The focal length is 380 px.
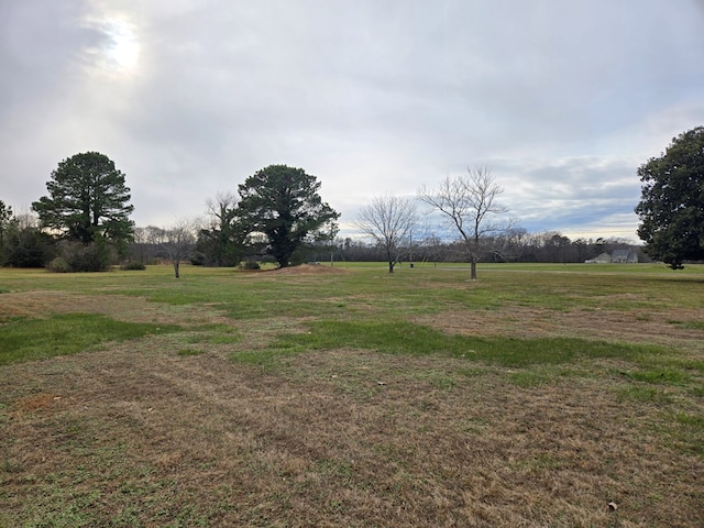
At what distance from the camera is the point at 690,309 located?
34.3 feet

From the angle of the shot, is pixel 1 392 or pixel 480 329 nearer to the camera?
pixel 1 392

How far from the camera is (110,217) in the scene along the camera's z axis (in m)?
40.9

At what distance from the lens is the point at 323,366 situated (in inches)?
198

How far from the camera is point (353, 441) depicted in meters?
2.94

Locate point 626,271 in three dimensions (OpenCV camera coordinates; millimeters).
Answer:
(28908, 753, 39500)

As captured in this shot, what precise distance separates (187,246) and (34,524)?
115 ft

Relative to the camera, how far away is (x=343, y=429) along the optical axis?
10.3 feet

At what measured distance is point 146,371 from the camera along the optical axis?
4844 millimetres

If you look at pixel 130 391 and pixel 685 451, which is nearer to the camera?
pixel 685 451

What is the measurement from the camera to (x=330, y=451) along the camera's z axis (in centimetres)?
279

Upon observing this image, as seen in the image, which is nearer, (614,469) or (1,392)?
(614,469)

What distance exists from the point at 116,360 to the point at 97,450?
2.98 meters

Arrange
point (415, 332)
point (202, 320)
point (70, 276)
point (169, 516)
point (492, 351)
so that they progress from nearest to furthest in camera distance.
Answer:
point (169, 516)
point (492, 351)
point (415, 332)
point (202, 320)
point (70, 276)

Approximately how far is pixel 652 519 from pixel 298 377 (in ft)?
11.1

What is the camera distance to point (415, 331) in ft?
24.4

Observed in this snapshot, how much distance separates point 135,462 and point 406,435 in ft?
6.56

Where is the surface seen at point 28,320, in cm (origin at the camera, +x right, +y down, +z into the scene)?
(-736, 129, 852)

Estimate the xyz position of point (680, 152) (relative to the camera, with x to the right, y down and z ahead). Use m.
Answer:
(18.76, -6.38, 21.42)

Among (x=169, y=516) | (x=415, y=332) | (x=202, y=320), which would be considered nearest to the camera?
(x=169, y=516)

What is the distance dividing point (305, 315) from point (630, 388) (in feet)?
23.3

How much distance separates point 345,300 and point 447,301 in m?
3.51

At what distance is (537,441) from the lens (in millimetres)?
2934
